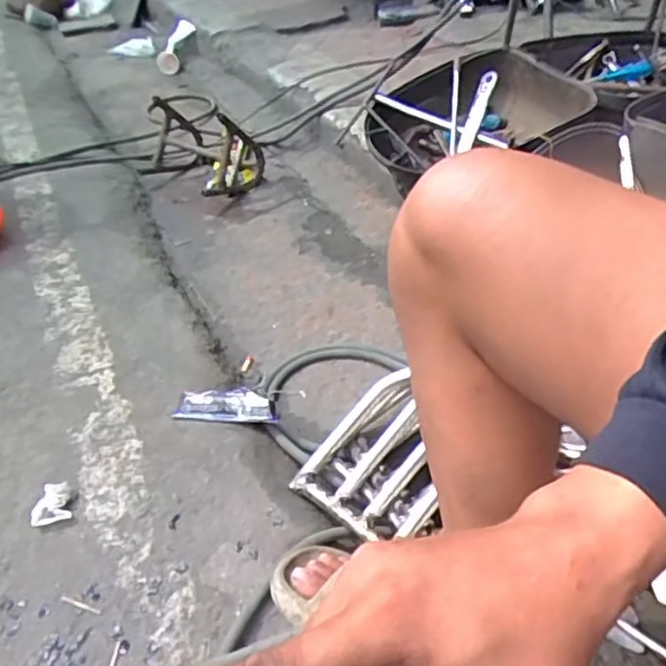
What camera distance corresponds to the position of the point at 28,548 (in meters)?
0.813

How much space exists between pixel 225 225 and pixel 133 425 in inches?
26.61

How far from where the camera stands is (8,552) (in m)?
0.809

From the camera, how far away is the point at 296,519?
839 millimetres

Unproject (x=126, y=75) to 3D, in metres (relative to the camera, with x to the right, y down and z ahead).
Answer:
(-0.768, -0.958, 2.441)

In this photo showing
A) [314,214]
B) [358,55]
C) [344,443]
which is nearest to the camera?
[344,443]

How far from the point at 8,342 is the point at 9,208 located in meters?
0.586

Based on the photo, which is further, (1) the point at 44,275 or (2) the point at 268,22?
(2) the point at 268,22

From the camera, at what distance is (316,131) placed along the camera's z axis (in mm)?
1722

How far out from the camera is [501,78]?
1278 millimetres

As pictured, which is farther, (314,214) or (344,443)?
(314,214)

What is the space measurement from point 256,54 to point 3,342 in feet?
4.616

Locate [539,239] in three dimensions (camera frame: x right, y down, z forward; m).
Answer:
(0.121, -0.055, 0.385)

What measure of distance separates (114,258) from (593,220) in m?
1.175

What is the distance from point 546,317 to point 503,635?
207mm

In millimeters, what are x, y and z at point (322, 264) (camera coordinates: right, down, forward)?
(-23, -145, 1385)

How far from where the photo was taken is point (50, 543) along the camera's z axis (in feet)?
2.688

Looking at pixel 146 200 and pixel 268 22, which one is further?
pixel 268 22

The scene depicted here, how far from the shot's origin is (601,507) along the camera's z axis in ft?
0.883

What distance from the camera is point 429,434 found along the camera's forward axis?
54.4cm

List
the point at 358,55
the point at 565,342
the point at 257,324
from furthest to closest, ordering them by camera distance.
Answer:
the point at 358,55
the point at 257,324
the point at 565,342

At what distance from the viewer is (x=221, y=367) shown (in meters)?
1.110

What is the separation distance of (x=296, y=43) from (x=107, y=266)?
116.6 centimetres
